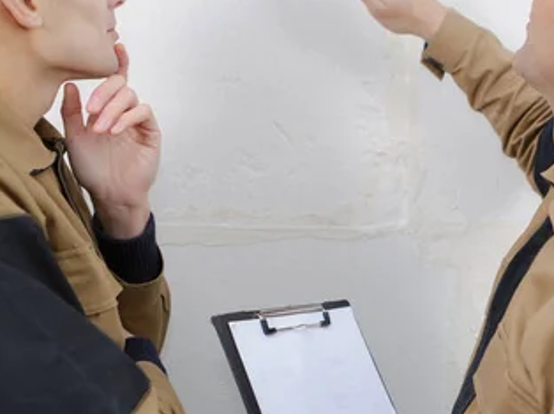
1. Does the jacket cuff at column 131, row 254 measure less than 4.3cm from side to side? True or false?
False
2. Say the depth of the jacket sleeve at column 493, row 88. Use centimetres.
163.0cm
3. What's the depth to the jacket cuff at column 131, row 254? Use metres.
1.442m
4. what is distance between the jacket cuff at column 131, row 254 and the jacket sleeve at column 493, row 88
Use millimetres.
447mm
